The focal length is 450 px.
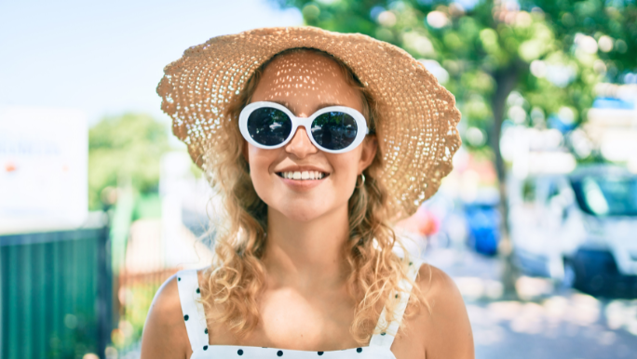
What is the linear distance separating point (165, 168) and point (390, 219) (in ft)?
35.5

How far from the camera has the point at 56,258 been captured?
4746mm

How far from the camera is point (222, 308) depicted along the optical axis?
1.63 meters

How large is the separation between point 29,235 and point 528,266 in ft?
29.2

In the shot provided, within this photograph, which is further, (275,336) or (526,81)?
(526,81)

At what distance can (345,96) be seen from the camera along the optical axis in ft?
5.29

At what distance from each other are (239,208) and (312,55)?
27.6 inches

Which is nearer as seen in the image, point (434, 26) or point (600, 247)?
point (434, 26)

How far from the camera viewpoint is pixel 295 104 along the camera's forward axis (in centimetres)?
151

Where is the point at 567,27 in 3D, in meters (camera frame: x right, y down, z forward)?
(3.05, -1.87, 5.46)

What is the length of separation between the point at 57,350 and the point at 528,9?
657cm

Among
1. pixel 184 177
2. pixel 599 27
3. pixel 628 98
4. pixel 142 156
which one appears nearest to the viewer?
pixel 599 27

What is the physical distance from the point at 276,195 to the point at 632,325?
6531 mm

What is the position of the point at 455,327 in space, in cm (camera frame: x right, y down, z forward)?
(49, 53, 160)

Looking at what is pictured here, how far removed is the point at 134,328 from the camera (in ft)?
17.8

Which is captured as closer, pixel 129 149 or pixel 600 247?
pixel 600 247

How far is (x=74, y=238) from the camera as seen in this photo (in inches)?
193

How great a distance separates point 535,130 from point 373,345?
7.21m

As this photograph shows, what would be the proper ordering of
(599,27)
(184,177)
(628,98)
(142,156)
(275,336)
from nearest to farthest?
1. (275,336)
2. (599,27)
3. (628,98)
4. (184,177)
5. (142,156)

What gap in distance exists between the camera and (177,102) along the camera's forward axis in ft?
6.18

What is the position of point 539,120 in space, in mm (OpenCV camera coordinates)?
(3712, -992, 7480)

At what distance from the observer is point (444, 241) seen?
1323 centimetres

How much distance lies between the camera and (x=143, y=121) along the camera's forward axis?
47.7m
